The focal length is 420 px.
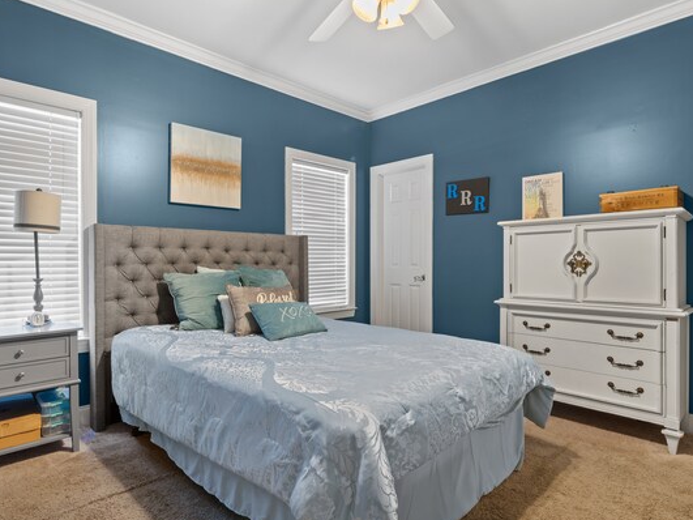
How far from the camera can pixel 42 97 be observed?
2552 mm

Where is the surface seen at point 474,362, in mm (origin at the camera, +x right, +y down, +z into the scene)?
(578, 465, 1932)

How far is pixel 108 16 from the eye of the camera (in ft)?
9.16

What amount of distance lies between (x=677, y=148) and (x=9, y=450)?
4533mm

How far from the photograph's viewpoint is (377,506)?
120cm

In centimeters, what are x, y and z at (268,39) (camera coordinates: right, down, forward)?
(-62, -172, 319)

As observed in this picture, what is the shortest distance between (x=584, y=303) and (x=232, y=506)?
2.53m

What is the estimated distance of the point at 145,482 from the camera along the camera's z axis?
2082mm

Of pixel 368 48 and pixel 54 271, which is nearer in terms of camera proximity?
pixel 54 271

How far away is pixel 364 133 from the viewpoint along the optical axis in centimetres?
485

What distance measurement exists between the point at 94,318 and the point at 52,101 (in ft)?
4.73

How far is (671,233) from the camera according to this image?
262 centimetres

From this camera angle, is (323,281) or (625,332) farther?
(323,281)

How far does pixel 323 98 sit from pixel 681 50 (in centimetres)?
290

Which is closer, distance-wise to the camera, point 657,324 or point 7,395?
point 7,395

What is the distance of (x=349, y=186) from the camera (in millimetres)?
4693

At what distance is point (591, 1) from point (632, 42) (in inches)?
22.3

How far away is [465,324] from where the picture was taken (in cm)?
406

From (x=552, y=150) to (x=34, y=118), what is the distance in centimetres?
385

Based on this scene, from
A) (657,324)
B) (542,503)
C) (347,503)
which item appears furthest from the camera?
(657,324)

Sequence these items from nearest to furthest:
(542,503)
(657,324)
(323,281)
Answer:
(542,503) < (657,324) < (323,281)

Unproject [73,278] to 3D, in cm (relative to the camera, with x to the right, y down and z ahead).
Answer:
(-187, 13, 275)

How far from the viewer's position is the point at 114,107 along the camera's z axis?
2881mm
